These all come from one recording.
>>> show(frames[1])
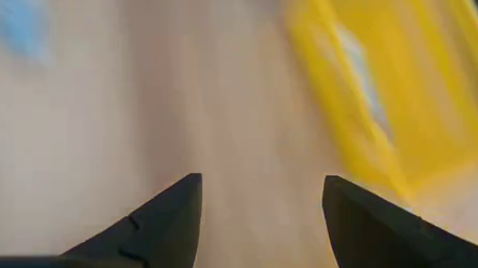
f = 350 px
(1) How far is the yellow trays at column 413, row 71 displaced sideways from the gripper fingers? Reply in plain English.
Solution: Just about 4.8 in right.
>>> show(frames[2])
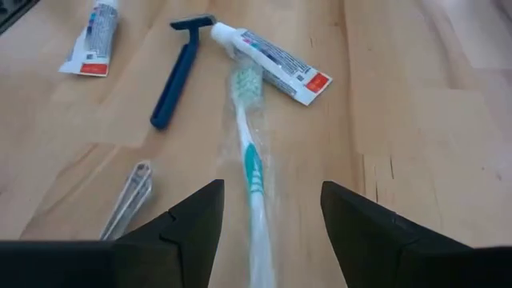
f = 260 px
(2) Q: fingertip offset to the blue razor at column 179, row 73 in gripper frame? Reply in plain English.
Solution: Roughly 2.6 in left, 1.4 in up and 4.3 in forward.
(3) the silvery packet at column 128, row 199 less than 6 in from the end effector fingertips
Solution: yep
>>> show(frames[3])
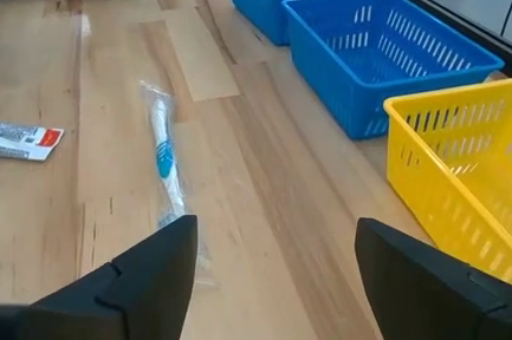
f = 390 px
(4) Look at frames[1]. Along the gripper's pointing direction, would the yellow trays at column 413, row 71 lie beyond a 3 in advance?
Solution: yep
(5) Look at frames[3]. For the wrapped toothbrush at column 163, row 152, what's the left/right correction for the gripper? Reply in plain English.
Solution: Approximately 2.7 in left.
